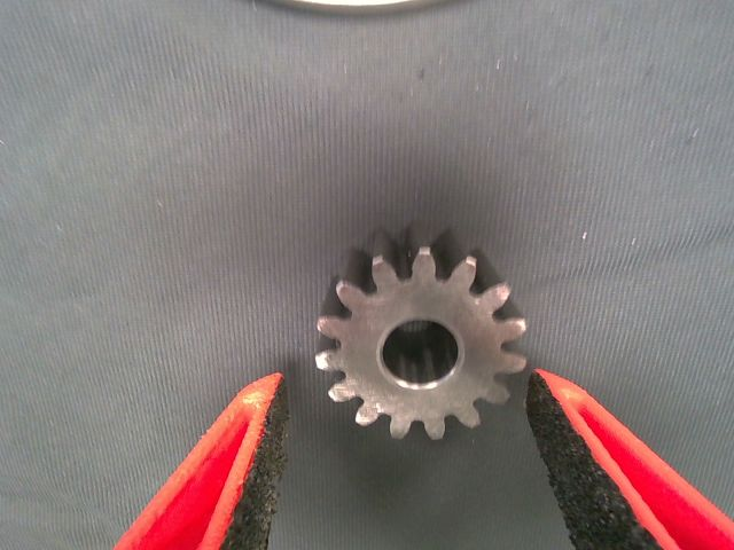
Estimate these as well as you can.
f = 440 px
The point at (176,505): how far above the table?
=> 0.055 metres
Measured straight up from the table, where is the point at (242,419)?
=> 0.036 metres
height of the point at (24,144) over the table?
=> 0.000 metres
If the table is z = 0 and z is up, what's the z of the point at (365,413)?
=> 0.025 metres
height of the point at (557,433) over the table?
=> 0.036 metres
